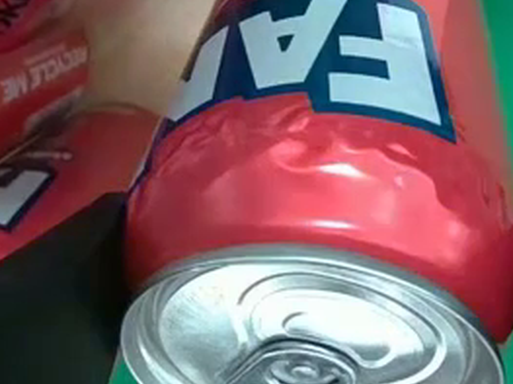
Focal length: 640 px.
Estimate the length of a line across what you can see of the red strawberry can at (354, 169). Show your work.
Real span ≈ 5.5 cm
Opposite edges: (145, 162), (511, 175)
Span in pixels = sqrt((511 - 145)^2 + (175 - 162)^2) = 366 px
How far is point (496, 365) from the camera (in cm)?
8.7
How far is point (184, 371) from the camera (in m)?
0.099
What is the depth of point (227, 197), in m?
0.084
